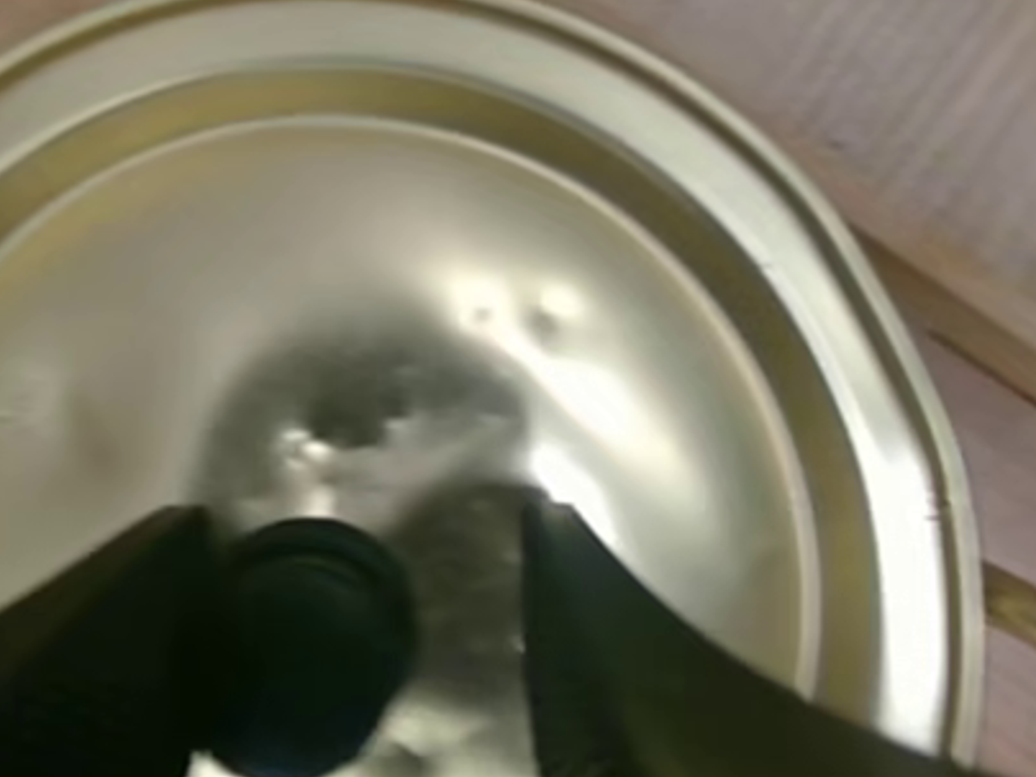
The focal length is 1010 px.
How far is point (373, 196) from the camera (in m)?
0.14
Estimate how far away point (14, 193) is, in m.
0.14
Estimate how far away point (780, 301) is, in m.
0.14
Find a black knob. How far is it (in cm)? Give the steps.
Position in the image: (311, 637)
Endpoints: (228, 767), (366, 533)
Apparent span = sqrt((366 - 228)^2 + (767 - 533)^2) = 272 px
Actual span: about 3.1 cm
Distance = focal length * actual span / apparent span = 1010 * 3.1 / 272 = 11.5 cm
